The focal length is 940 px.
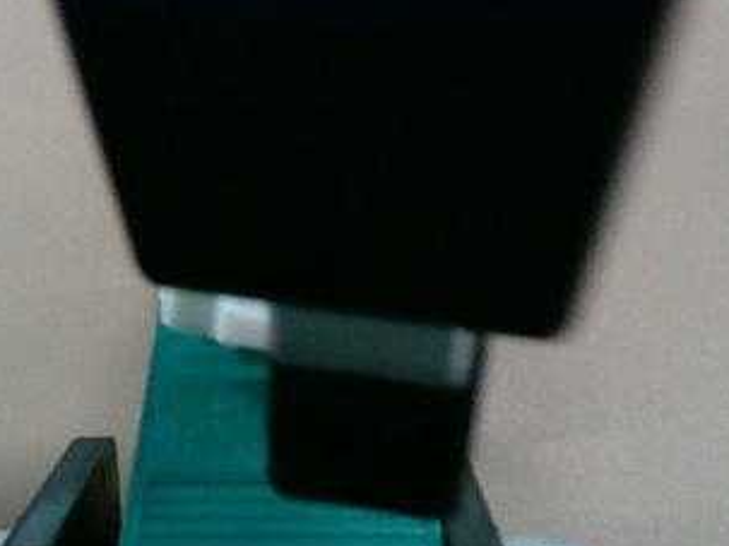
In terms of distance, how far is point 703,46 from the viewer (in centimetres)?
37.3

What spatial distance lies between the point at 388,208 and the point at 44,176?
21.4cm

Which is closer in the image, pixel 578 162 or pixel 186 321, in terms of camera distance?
pixel 578 162

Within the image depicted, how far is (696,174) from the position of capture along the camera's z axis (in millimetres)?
280

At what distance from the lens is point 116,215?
25.1cm

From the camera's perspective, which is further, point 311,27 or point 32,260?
point 32,260

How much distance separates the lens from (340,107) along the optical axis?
2.86 inches

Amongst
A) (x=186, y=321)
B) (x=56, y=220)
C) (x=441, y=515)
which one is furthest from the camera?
(x=56, y=220)

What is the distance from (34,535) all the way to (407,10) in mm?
97

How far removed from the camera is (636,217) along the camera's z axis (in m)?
0.26

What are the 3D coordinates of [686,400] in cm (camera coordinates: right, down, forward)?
(6.6, 2.6, 19.7)

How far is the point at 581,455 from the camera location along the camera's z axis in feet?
0.60

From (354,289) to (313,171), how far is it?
0.042 ft

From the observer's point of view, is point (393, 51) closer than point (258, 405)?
Yes

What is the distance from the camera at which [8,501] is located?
16.9cm

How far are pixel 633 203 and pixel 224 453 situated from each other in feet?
0.54

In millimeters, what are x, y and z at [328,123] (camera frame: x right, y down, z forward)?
(-3, -12, 74)

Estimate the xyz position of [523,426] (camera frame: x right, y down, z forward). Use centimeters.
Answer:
(3.1, 3.0, 18.9)

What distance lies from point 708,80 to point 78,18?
12.32 inches

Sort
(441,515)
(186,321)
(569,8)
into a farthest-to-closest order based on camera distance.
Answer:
(186,321)
(441,515)
(569,8)

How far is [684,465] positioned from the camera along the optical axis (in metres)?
0.18

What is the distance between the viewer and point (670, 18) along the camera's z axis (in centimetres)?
6.5
